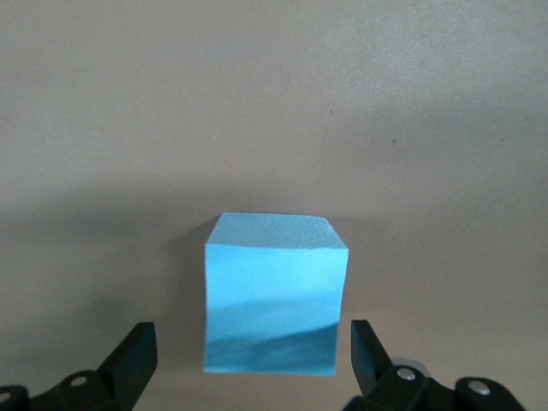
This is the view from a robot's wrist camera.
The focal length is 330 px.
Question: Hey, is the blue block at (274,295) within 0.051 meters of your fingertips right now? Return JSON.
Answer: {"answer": true}

